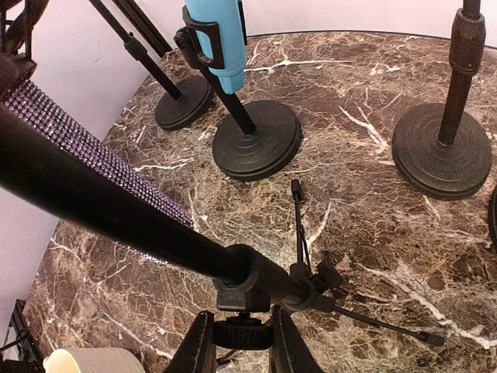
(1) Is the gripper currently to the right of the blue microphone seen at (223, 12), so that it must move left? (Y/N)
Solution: Y
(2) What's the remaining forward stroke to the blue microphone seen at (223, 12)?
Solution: 11.2 cm
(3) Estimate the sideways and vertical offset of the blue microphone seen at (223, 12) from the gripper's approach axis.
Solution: left: 1.2 cm, up: 12.5 cm
